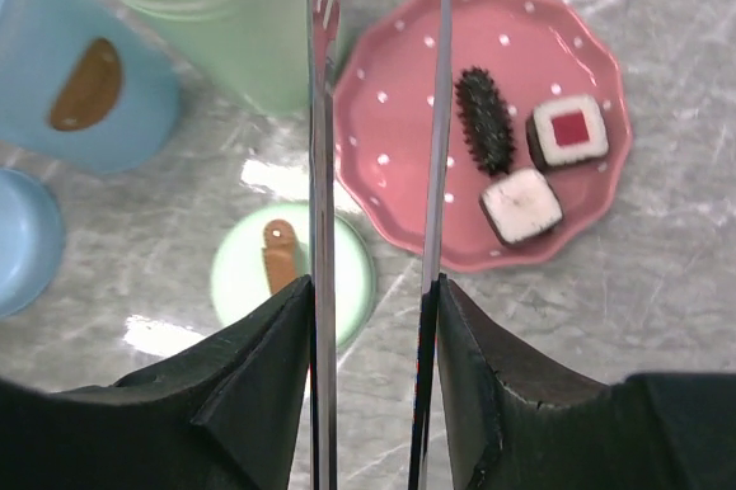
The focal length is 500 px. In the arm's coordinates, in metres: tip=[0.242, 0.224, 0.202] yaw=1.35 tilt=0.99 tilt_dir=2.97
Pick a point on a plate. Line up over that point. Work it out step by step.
Plate: pixel (534, 41)
Spot straight below the gripper: (409, 288)
Offset right in the image ≈ 0.087 m
Offset up in the image ≈ 0.169 m
Image right, in the arm's axes = (cos(yaw), sin(yaw)) = (cos(1.35), sin(1.35)) = (0.219, 0.976)
Image up, in the arm's axes = (-sin(yaw), cos(yaw)) = (-0.976, 0.219)
Move = offset right × image right + offset up × image up = 0.087 × (0.219, 0.976) + 0.169 × (-0.976, 0.219) = (-0.146, 0.122) m
Goal = tip + move = (0.242, 0.224) + (-0.146, 0.122) = (0.096, 0.346) m
Length of the move = √((-0.146)² + 0.122²) = 0.190 m
Lined up before moving (within 0.02 m)? 0.190 ≥ 0.02, so no
